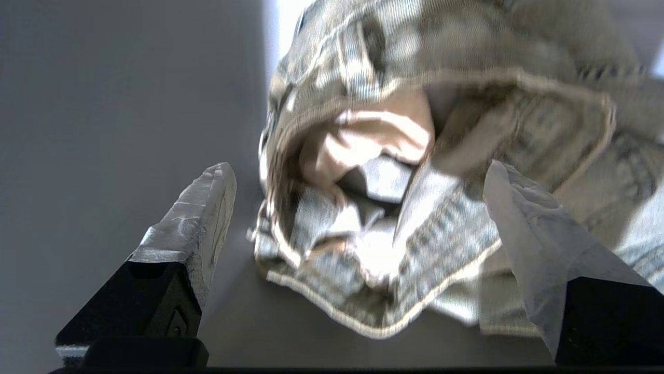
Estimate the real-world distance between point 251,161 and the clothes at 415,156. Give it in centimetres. 12.4 centimetres
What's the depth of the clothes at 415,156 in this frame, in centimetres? 22.3 centimetres
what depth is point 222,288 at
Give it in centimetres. 23.9 centimetres
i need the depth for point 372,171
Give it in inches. 9.3 inches
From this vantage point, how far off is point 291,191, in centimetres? 17.8 centimetres
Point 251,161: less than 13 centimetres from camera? no
